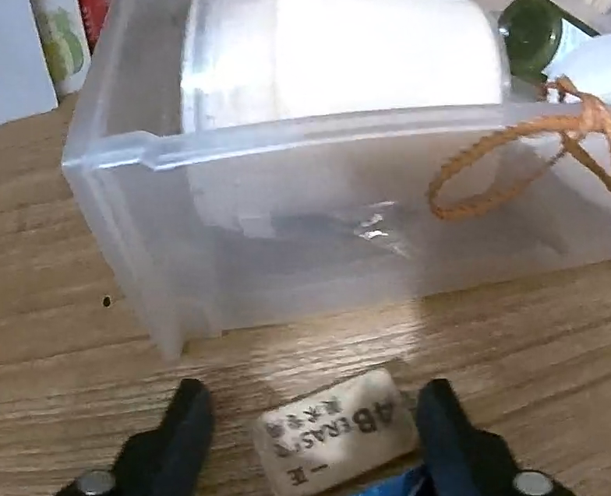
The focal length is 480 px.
Q1. Which of pixel (358, 439) and pixel (461, 276) is at the front, depth-wise?
A1. pixel (358, 439)

Q2. please estimate depth for pixel (520, 479)
Answer in m. Just the number.
A2. 0.072

Q3. Please tell me the depth of pixel (511, 139) as seen from the camera. Answer in m. Just the number.
A3. 0.088

Q4. Depth ordering question: pixel (400, 312) in front of pixel (390, 229) relative to the camera?
A4. No

